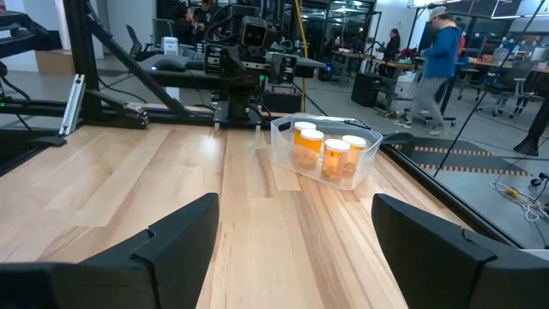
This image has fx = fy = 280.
Projected onto the approach axis, the distance from the fingertips to the wide white cap at pixel (357,142) comes to 40 centimeters.
The wide white cap at pixel (357,142) is positioned to the gripper's right.
